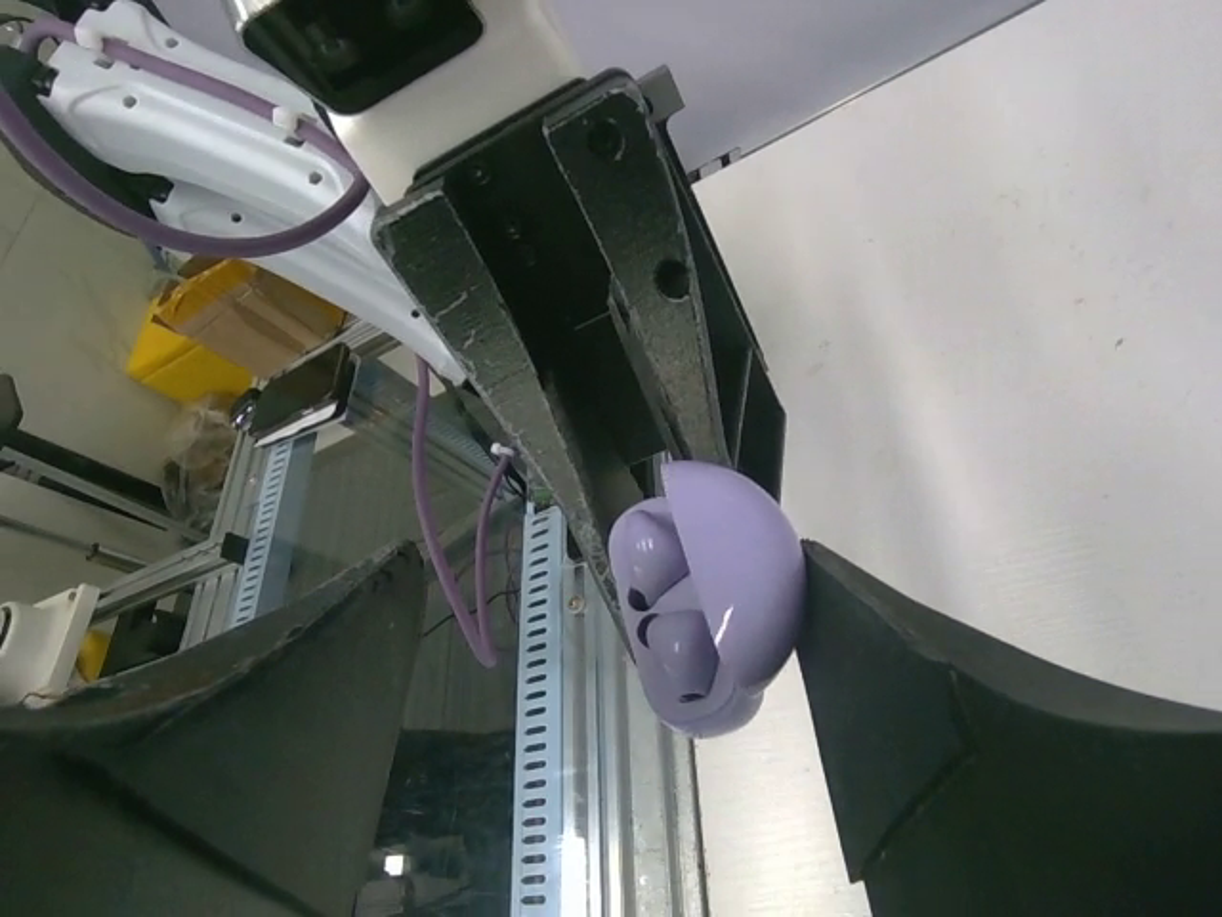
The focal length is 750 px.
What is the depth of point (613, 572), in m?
0.16
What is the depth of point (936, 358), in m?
0.45
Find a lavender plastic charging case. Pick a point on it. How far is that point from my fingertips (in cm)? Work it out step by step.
Where the fingertips would meet: at (606, 552), depth ≈ 14.9 cm
Lavender plastic charging case: at (707, 554), depth ≈ 12.9 cm
Forward = object depth - fingertip depth = 12.9 - 14.9 = -2.0 cm
Right of the fingertips ≈ 1.8 cm
Down from the fingertips ≈ -0.2 cm
Total distance = √(forward² + right² + down²) = √((-2.0)² + 1.8² + (-0.2)²) = 2.7 cm
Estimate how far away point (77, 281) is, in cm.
234.3
